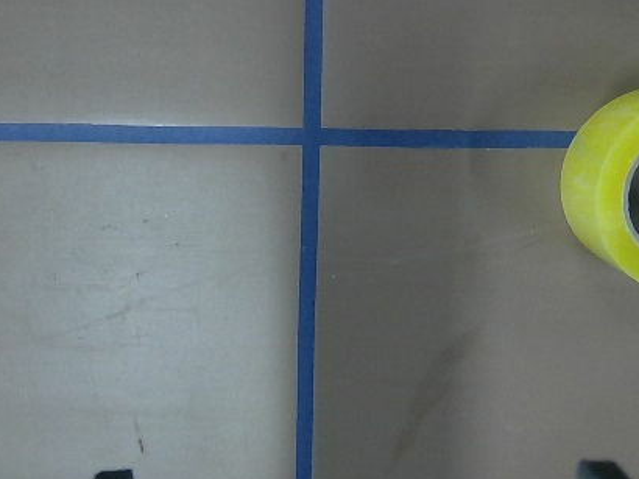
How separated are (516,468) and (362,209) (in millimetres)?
195

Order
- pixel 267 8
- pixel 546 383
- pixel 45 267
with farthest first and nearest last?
pixel 546 383 → pixel 45 267 → pixel 267 8

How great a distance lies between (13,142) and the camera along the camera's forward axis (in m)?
0.405

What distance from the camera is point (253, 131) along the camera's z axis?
40.9cm

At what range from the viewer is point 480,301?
17.24 inches

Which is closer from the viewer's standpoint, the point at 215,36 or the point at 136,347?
the point at 215,36

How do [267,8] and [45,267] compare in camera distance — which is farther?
[45,267]

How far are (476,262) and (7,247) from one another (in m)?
0.277

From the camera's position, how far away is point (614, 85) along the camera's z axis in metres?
0.413

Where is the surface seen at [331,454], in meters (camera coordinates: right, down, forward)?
(0.007, 0.135, 0.456)

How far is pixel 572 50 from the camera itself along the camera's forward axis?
40.7cm

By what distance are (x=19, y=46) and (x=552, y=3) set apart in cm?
29.6

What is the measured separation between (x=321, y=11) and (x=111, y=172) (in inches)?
5.90

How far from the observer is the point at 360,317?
0.437m

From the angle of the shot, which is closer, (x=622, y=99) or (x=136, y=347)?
(x=622, y=99)

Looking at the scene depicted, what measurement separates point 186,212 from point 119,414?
0.134 metres

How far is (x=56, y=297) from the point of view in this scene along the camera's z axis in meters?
0.426

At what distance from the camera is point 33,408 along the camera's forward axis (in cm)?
44.1

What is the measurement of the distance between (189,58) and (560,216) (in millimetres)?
233

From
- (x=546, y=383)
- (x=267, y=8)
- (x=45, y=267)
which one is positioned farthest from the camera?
(x=546, y=383)

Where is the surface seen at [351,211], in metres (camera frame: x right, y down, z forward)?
(0.019, -0.016, 0.422)

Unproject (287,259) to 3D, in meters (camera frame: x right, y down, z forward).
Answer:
(-0.019, 0.012, 0.427)

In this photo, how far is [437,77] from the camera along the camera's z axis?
406mm
